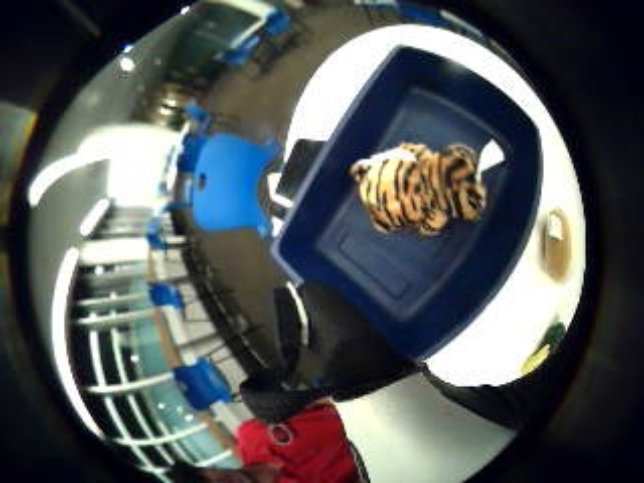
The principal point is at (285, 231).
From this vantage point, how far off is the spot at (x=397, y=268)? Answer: 20.3 centimetres
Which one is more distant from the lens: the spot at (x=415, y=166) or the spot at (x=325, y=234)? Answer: the spot at (x=325, y=234)
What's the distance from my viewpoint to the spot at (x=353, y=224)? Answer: 24.8 centimetres
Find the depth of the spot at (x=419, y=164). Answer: 11.7 centimetres
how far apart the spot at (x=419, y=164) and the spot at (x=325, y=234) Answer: 18.7 centimetres
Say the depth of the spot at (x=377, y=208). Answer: 17.6 centimetres
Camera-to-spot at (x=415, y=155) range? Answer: 12.3 centimetres
